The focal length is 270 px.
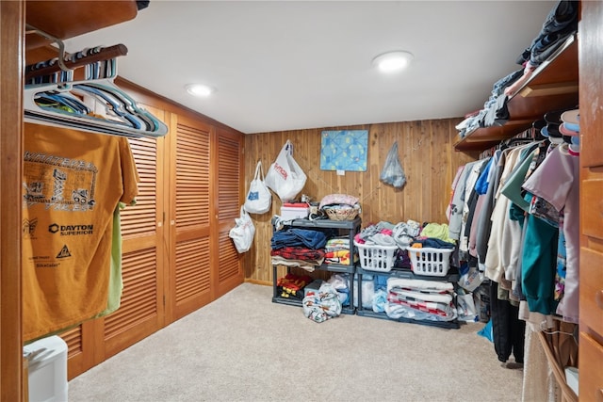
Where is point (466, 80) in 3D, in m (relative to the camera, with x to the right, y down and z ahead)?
(1.15, -0.84, 1.90)

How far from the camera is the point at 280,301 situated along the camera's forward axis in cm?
296

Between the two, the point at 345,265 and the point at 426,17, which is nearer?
the point at 426,17

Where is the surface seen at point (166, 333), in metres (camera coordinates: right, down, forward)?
(-1.13, 1.11, 2.29)

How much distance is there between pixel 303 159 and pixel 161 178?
5.40ft

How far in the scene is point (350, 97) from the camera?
2252 millimetres

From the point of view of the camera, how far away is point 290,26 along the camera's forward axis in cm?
130

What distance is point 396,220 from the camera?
3057 millimetres

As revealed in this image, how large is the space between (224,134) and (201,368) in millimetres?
2331

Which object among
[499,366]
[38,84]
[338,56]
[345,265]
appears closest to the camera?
[38,84]

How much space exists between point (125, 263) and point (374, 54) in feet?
7.30

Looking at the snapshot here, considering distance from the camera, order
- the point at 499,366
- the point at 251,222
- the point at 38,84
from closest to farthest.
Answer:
the point at 38,84
the point at 499,366
the point at 251,222

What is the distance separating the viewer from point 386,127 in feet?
10.1

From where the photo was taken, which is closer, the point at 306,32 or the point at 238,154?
the point at 306,32

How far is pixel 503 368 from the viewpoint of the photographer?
184cm

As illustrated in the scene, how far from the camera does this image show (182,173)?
8.39 ft

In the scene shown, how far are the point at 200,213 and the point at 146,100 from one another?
1147 millimetres

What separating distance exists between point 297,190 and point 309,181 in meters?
0.27

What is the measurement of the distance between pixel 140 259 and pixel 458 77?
8.87 ft

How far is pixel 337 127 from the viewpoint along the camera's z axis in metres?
3.23

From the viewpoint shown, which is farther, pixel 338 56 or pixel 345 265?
pixel 345 265

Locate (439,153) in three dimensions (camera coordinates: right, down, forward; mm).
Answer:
(1465, -500, 2904)

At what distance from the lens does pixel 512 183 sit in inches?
43.9
